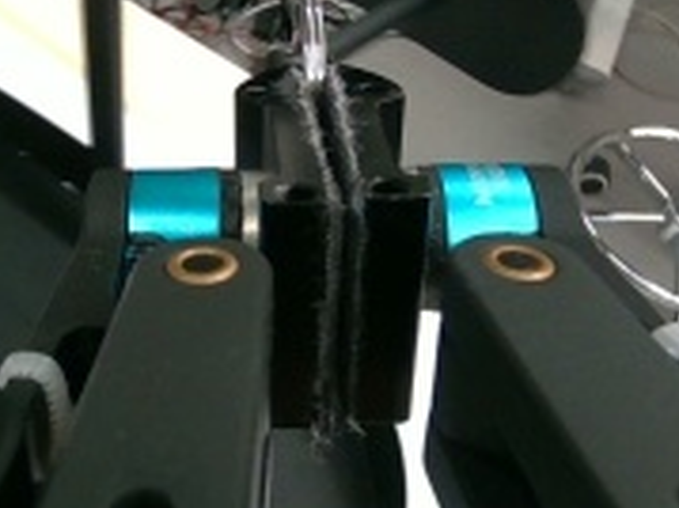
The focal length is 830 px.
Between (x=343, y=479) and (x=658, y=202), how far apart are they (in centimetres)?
116.1

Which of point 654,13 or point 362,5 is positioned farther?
point 654,13

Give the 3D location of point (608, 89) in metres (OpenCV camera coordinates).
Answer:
(0.478, -0.299, 1.522)

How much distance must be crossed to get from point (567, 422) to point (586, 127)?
145.9 centimetres

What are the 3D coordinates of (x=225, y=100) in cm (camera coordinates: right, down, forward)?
(-5.5, -7.3, 38.7)

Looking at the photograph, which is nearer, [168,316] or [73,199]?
[168,316]

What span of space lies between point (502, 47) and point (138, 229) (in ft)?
0.27

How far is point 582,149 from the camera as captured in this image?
4.387ft

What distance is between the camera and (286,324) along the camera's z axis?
0.10m

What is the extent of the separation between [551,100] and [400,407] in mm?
1442

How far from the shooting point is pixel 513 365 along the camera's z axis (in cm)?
6.7

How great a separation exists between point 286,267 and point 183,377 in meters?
0.03

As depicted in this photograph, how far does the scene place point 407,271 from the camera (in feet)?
0.31

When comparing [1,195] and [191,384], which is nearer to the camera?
[191,384]

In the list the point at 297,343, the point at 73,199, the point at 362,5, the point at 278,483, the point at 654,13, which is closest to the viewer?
the point at 297,343

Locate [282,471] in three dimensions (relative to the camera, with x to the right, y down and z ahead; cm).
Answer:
(-1.9, 6.9, 27.0)

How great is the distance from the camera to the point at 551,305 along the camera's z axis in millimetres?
74

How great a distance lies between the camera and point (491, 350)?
71 mm

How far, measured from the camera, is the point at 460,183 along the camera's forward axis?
0.10 m

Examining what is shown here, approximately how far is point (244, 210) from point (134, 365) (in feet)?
0.11

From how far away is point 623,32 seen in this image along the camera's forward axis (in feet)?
5.04

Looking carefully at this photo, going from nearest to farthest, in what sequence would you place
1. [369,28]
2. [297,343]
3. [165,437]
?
[165,437], [297,343], [369,28]

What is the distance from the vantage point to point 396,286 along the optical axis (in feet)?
0.31
